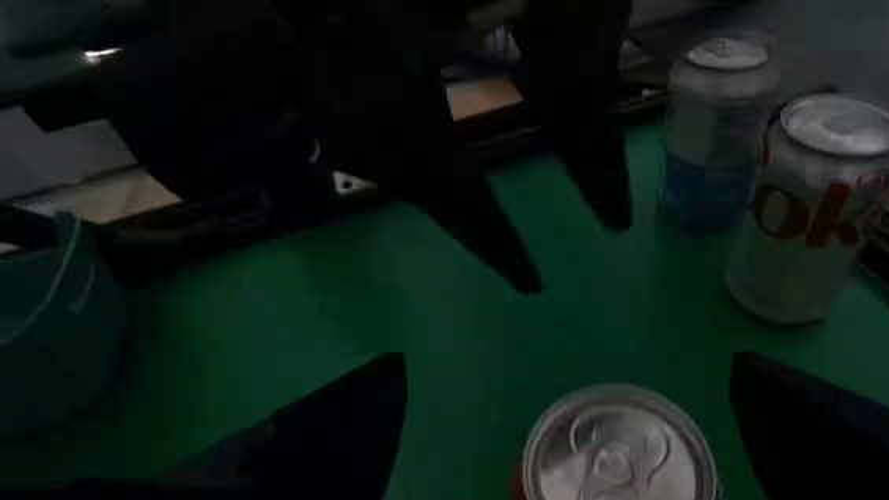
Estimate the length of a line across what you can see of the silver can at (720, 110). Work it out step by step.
Real size ≈ 13.4 cm
Edges: (713, 229), (726, 33)
Apparent size = √((726 - 713)² + (229 - 33)²) = 196 px
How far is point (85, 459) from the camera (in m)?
0.322
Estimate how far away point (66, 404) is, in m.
0.332
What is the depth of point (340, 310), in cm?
38.4
